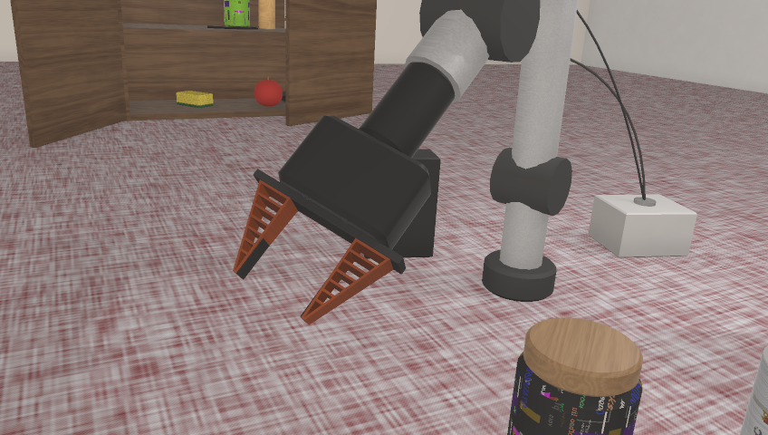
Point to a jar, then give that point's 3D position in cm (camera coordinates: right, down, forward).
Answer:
[576,381], at (10.1, 8.6, 33.1)

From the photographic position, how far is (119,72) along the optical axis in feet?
5.096

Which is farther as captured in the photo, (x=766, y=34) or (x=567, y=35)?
(x=766, y=34)

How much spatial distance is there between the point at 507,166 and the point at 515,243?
0.091 meters

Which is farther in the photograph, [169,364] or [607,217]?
[607,217]

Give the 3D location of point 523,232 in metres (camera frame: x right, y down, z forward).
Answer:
(0.160, 0.017, 0.721)

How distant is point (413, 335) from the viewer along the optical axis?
2.117ft

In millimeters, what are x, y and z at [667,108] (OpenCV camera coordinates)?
(1052, -406, 2338)

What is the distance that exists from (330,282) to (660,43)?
3598 millimetres

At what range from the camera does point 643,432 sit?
51.4cm

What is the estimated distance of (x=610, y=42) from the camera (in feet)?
12.495

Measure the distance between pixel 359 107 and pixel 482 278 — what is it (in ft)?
3.802

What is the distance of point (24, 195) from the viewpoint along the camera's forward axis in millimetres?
1008

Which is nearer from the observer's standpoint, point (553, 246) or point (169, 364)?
point (169, 364)

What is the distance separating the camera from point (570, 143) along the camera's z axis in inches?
63.87

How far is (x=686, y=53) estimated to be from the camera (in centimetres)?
335.2

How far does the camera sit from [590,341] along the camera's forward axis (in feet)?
1.180

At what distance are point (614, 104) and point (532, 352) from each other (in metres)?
2.214
